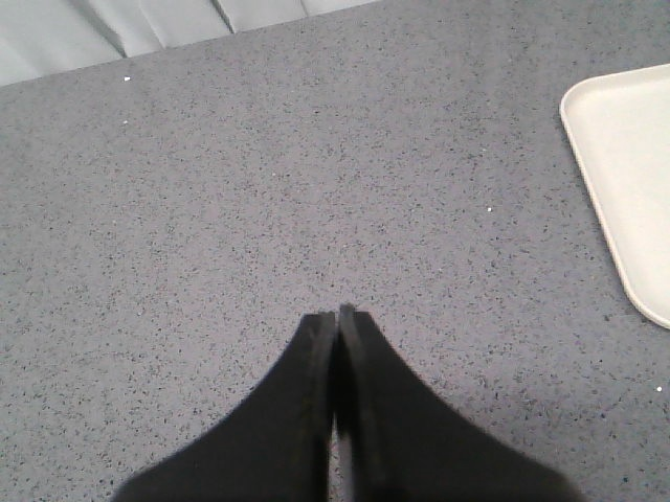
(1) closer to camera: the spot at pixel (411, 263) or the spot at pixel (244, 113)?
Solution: the spot at pixel (411, 263)
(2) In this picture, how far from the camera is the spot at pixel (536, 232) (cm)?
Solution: 36.8 cm
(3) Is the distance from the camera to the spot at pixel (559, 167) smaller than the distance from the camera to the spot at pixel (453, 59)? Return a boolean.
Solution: true
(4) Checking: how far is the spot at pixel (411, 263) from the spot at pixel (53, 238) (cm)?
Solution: 33.6 cm
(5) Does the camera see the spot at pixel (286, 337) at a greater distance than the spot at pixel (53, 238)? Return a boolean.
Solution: false
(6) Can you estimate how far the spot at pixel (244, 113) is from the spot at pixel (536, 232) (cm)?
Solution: 30.5 cm
